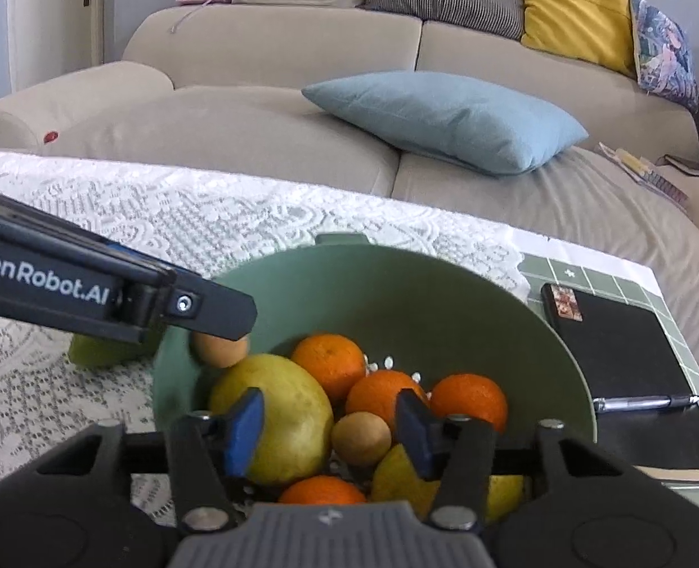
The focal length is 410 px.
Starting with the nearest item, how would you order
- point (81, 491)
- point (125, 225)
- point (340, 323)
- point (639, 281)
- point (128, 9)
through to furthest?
point (81, 491), point (340, 323), point (125, 225), point (639, 281), point (128, 9)

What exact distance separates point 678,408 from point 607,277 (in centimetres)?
21.9

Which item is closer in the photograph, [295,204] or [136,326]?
[136,326]

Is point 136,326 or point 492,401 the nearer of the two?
point 136,326

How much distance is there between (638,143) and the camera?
1028 millimetres

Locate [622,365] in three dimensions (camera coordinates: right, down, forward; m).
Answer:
(0.227, 0.065, 0.292)

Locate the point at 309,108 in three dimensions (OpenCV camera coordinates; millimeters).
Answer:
(-79, -358, 806)

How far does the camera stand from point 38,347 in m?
0.251

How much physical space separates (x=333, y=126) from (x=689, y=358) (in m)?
0.670

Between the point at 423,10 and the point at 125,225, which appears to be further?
the point at 423,10

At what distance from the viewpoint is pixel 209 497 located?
2.32 inches

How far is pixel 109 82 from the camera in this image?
0.944 m

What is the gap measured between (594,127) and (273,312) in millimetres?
1213

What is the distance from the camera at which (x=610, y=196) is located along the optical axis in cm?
65.5

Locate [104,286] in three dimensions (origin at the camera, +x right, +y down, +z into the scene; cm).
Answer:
(-5.7, 0.0, 8.7)

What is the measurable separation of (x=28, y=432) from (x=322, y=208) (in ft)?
1.230

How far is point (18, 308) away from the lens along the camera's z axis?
6.8cm

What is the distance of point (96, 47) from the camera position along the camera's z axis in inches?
90.24

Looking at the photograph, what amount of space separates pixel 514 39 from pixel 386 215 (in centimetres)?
96.2

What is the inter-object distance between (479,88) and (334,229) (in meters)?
0.427

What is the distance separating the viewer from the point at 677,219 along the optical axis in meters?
0.667

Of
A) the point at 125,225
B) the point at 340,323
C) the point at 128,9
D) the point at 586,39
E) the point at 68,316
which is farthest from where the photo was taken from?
the point at 128,9

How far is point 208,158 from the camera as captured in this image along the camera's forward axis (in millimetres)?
594
